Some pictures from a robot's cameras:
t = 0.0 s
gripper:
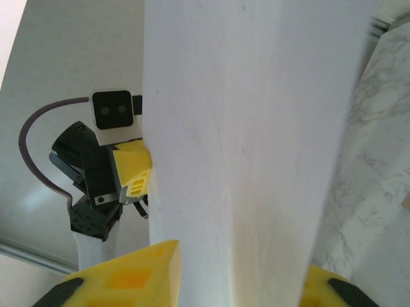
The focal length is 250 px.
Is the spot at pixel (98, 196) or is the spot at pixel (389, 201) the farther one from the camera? the spot at pixel (389, 201)
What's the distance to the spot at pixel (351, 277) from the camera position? 45.2 centimetres
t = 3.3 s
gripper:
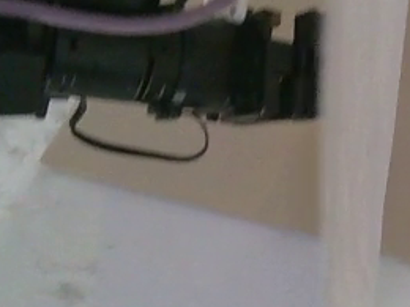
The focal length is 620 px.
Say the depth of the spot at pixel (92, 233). 54.9 centimetres
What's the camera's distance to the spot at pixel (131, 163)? 56.3 centimetres
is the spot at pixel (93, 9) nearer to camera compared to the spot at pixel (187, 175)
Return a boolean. true
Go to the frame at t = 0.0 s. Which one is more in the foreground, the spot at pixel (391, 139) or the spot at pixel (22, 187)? the spot at pixel (391, 139)
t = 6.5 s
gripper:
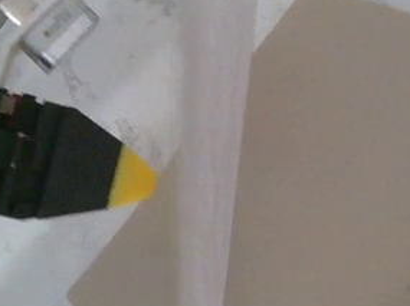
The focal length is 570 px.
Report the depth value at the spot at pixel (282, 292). 34.5 centimetres
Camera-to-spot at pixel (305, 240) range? 35.1 centimetres
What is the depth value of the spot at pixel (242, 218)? 38.3 centimetres
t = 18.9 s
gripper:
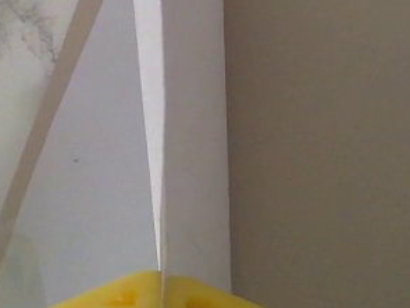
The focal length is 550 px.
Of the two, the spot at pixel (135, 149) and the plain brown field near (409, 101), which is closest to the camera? the plain brown field near (409, 101)
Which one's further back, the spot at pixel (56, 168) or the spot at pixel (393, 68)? the spot at pixel (56, 168)
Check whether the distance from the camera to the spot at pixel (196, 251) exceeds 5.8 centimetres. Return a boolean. true
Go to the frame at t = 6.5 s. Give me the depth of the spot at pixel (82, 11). 32.1 centimetres
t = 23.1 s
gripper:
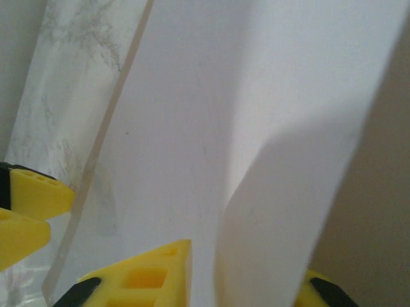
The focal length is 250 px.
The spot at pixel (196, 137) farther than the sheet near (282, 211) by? 4.0 centimetres
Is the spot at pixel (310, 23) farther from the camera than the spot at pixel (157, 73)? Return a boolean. false
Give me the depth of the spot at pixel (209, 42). 14.1 centimetres
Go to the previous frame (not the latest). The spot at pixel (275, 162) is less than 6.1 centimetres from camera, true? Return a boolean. false
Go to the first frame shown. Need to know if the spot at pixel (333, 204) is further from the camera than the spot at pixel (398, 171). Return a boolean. true
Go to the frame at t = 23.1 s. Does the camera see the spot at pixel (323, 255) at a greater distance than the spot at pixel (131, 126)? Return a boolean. false
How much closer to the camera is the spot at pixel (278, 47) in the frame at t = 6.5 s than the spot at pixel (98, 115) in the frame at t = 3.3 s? 17.8 centimetres
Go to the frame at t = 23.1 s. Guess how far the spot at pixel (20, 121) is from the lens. 45.4 centimetres
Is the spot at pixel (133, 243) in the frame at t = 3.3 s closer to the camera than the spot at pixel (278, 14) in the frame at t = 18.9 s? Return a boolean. false
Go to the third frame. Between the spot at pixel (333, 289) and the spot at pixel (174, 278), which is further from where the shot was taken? the spot at pixel (174, 278)
